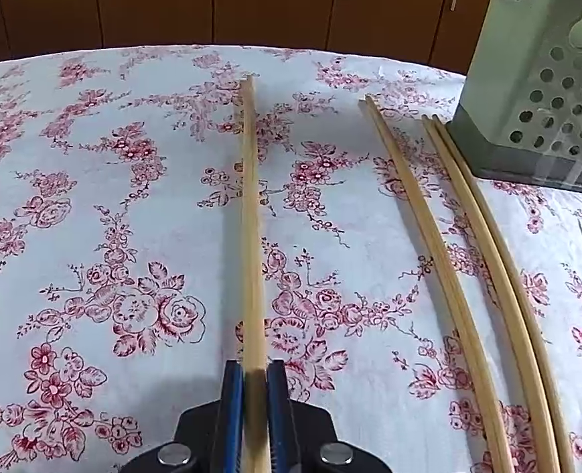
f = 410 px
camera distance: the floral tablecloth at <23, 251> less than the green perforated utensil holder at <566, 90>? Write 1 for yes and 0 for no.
1

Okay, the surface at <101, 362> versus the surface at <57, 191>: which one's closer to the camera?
The surface at <101, 362>

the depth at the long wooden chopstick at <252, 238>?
16.6 centimeters

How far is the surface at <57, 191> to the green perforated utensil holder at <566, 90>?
27.3 centimeters

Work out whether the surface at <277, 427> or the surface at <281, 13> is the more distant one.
The surface at <281, 13>

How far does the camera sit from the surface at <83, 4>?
107.3 centimeters

